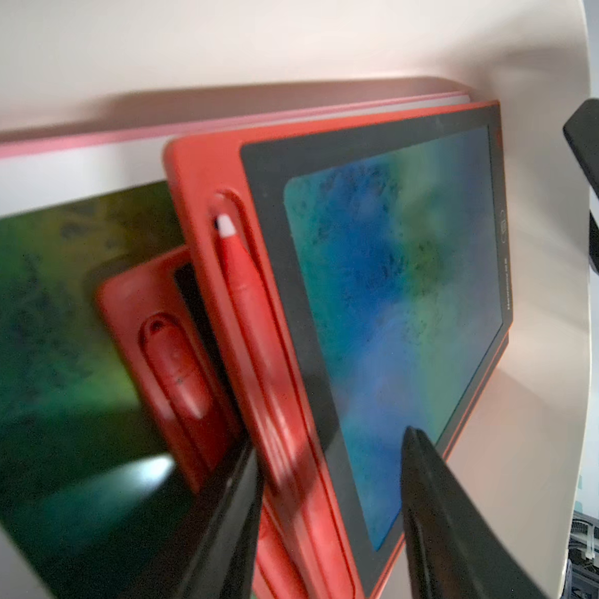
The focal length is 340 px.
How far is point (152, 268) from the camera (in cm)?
7.4
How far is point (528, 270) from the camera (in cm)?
24.1
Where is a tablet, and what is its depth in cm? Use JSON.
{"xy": [367, 205], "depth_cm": 11.1}
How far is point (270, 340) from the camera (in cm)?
8.0
